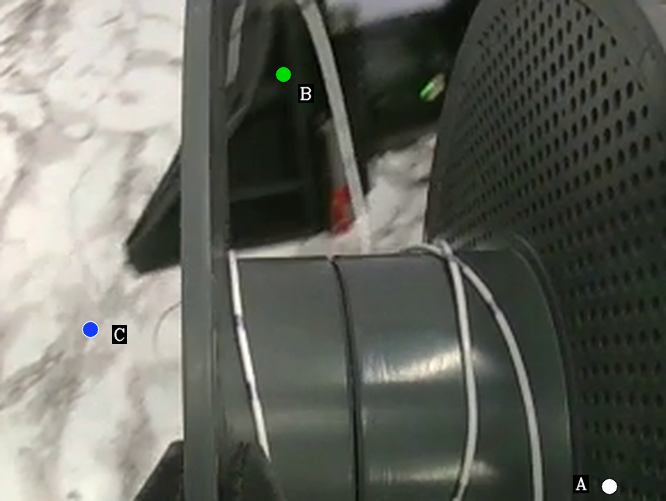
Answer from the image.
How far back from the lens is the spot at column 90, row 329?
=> ~61.8 centimeters
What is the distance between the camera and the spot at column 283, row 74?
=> ~36.7 centimeters
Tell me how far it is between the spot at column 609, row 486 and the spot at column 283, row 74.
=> ~24.9 centimeters
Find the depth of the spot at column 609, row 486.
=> ~15.3 centimeters
